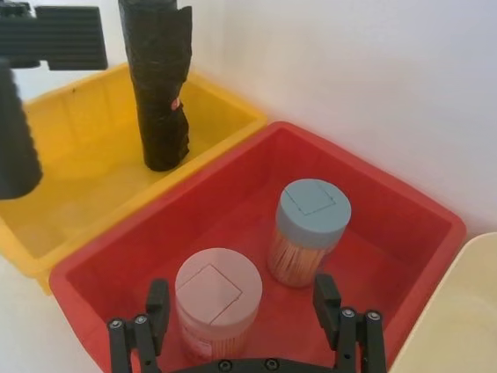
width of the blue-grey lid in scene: 4.6 cm
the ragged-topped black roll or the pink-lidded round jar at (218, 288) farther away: the ragged-topped black roll
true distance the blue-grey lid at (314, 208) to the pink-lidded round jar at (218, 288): 8.9 cm
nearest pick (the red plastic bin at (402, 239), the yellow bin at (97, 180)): the red plastic bin
